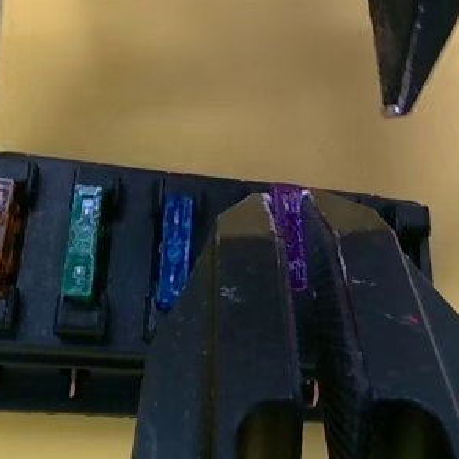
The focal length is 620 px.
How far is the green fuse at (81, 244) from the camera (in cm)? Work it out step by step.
True span: about 2.2 cm
Edges: (76, 300), (87, 186)
Span in the image = sqrt((87 - 76)^2 + (300 - 186)^2) = 115 px
Distance from the camera = focal length * true span / span in the image = 620 * 2.2 / 115 = 11.9 cm
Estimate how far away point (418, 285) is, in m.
0.071
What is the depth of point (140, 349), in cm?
11.1
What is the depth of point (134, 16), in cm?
16.4
